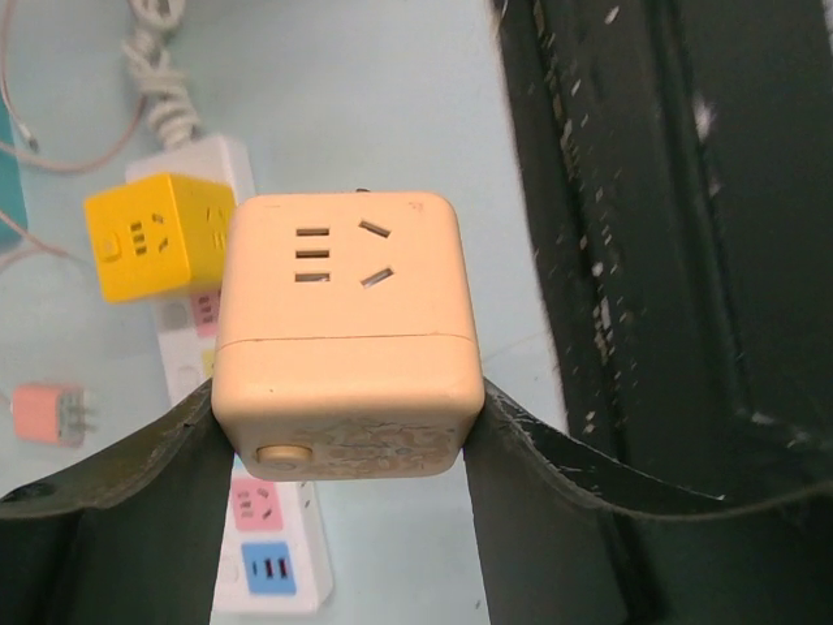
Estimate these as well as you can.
Operator: Counting sideways only, which of the tan cube adapter near column 346, row 393 or the yellow cube adapter near column 159, row 220 sits farther from the left side of the frame?
1. the tan cube adapter 2. the yellow cube adapter
Robot: 1
Operator: A rope from the camera is just long enough to reach the tan cube adapter near column 346, row 393. Would it reach the white power strip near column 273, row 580 too?
1. yes 2. no
Robot: 2
Operator: Swinging the camera left or right: which one points it more away from the white power strip?
1. right 2. left
Robot: 1
Operator: If the photo were flipped vertically, which side would the white power strip be on, left or right?
1. right 2. left
Robot: 2
Operator: Would a small pan to the right move the yellow cube adapter near column 159, row 220 closer to the edge of the picture?
1. no 2. yes
Robot: 2
